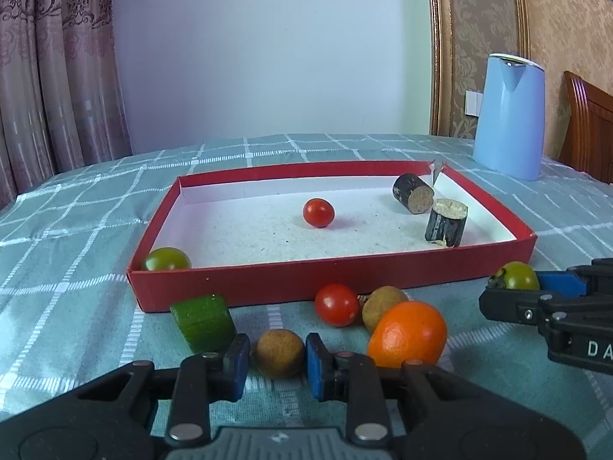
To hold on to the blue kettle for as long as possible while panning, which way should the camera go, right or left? right
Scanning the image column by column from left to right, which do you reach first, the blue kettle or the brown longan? the brown longan
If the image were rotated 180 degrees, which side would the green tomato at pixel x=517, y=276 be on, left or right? left
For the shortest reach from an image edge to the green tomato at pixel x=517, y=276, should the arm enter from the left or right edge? right
